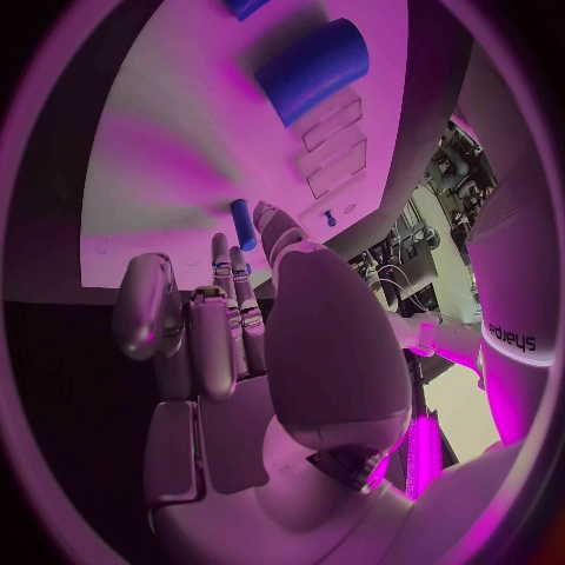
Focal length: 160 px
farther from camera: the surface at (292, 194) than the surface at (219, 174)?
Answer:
Yes
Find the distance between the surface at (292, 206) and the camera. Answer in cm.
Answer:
19.4 cm
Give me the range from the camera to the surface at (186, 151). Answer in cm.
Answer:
8.5 cm
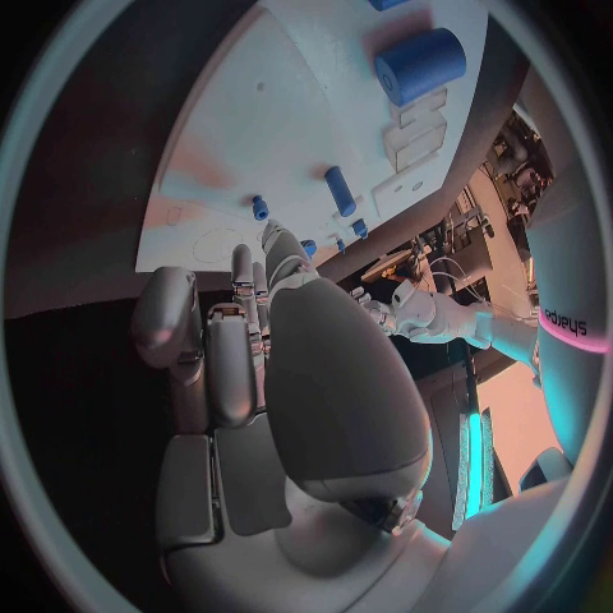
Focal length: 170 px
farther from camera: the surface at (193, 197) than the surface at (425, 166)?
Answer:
No
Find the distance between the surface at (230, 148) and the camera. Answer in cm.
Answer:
9.4 cm
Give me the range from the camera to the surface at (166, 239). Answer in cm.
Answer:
13.5 cm
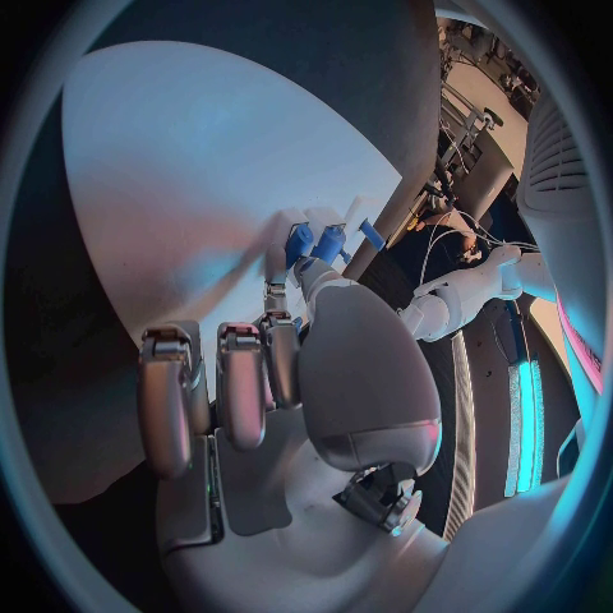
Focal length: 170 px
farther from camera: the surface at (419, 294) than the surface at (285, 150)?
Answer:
Yes
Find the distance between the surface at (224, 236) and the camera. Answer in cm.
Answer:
9.1 cm
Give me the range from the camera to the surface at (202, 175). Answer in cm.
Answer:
5.9 cm
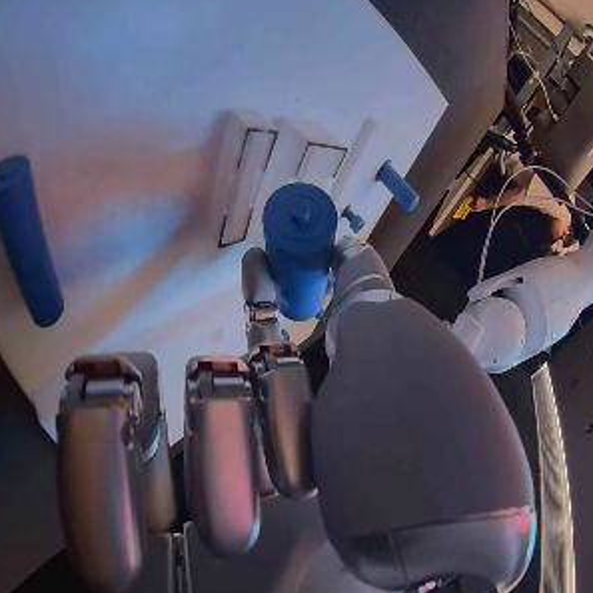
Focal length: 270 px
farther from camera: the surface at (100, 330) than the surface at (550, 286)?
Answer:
No
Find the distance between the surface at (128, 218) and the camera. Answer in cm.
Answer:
10.0 cm
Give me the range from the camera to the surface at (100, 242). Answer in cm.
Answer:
9.5 cm
